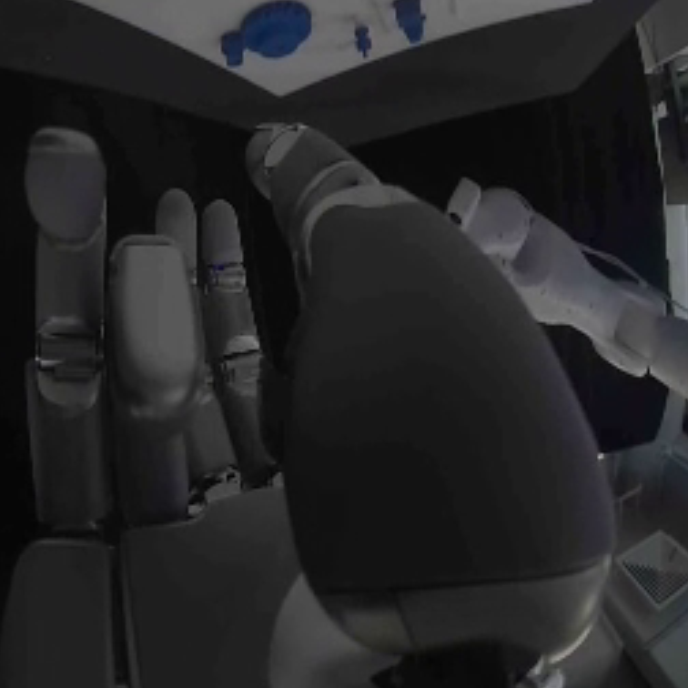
<question>Say the depth of the disc at <271, 31>.</question>
<answer>The depth at the disc at <271, 31> is 0.235 m.</answer>
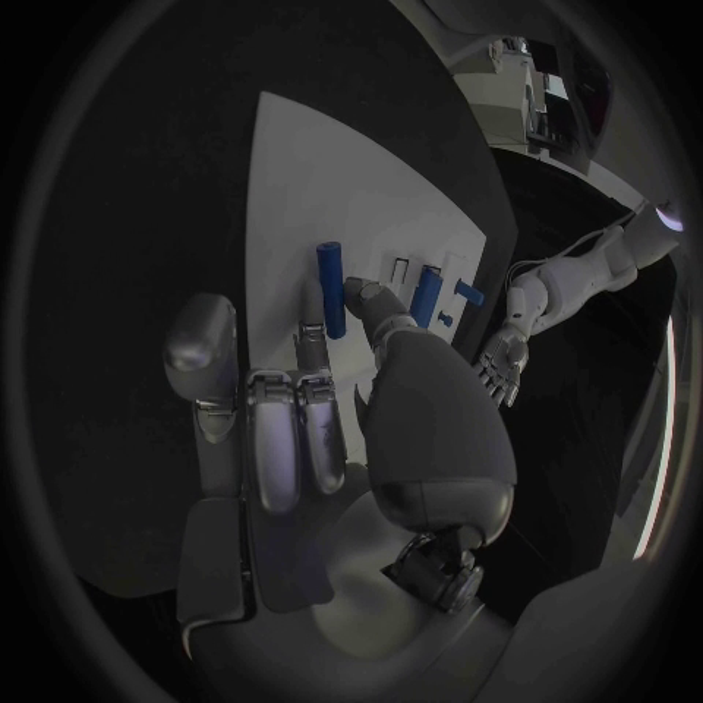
<question>Say the depth of the blue block at <425, 293>.</question>
<answer>The depth at the blue block at <425, 293> is 0.187 m.</answer>
